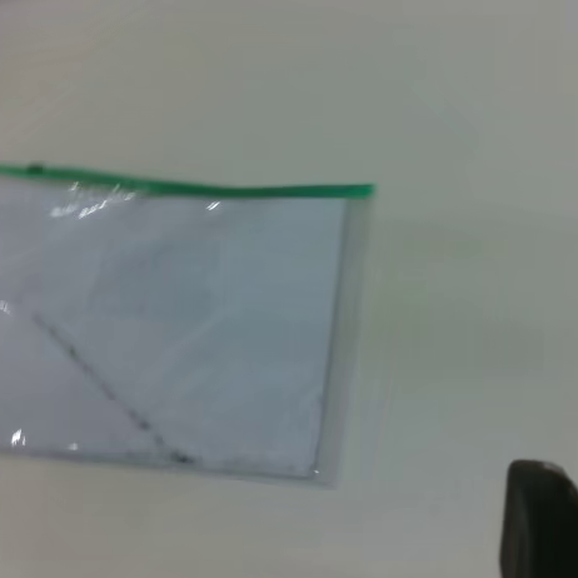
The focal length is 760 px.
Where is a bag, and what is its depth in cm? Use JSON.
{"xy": [162, 325], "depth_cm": 53.9}
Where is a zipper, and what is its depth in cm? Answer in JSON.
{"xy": [199, 188], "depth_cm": 56.7}
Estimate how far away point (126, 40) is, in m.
0.647
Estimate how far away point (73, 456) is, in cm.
50.8
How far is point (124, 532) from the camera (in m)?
0.482
